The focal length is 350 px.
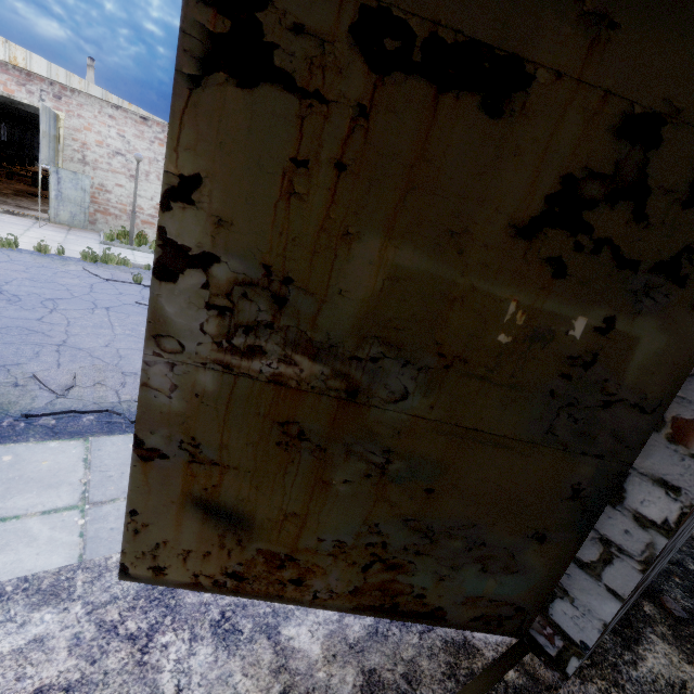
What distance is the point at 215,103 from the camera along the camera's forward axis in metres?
1.38

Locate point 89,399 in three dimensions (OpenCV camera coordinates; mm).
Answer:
(-3215, 657, 4332)

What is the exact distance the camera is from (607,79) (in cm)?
143

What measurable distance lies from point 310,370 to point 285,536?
3.59 feet

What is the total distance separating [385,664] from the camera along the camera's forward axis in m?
2.20

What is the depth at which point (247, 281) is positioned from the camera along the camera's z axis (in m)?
1.61

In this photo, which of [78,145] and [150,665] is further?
[78,145]

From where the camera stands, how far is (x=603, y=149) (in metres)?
1.51

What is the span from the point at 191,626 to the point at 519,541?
2175mm

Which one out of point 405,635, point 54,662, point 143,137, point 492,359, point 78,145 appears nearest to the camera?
point 492,359

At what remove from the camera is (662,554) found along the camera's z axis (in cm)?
224

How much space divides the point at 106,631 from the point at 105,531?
0.90 metres

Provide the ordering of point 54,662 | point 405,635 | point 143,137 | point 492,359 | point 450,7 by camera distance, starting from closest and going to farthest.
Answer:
point 450,7
point 492,359
point 54,662
point 405,635
point 143,137

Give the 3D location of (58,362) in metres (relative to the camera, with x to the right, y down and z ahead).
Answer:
(-4.07, 0.22, 4.89)

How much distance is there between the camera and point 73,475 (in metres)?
3.24

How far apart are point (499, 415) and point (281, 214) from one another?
1530mm

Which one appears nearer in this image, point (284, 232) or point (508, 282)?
point (284, 232)

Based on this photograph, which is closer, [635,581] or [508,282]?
[508,282]

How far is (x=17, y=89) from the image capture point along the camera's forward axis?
12.2m

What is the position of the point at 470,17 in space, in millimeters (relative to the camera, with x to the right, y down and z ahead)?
(474, -1268, 1337)

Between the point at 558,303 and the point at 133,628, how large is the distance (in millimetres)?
3118

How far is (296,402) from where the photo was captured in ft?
5.97

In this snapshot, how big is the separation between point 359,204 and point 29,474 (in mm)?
3765
